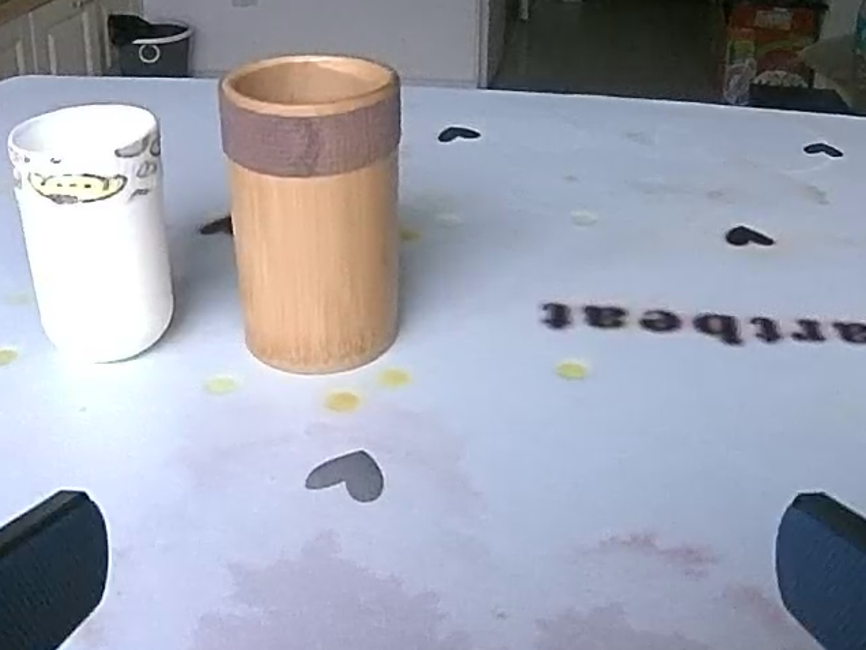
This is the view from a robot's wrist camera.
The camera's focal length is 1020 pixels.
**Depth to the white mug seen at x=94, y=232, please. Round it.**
The depth is 39 cm.

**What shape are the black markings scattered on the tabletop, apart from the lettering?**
hearts

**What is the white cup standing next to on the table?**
a wooden cup

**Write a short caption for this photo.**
A white cup and a bamboo-coloured cup stand side by side on a pale table between two dark gripper fingers.

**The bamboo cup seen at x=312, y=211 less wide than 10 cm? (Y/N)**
Y.

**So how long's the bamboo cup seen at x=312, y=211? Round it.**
Estimated 13 cm.

